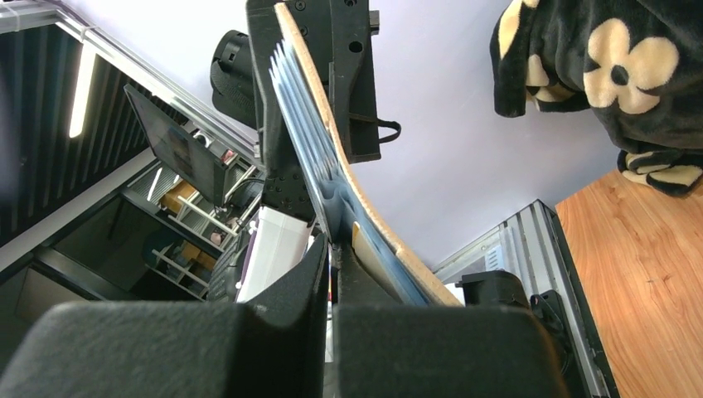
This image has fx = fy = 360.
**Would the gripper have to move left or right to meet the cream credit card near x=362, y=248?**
right

